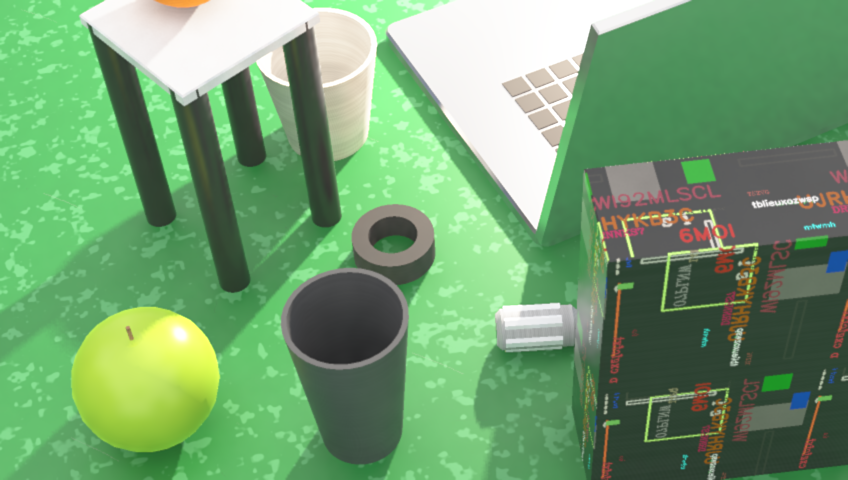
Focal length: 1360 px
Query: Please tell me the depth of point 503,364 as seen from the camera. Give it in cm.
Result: ~82.5 cm
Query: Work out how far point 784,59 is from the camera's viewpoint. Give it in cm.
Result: ~80.9 cm
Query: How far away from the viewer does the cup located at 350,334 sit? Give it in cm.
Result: ~77.3 cm
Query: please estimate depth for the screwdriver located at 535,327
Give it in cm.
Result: ~81.3 cm
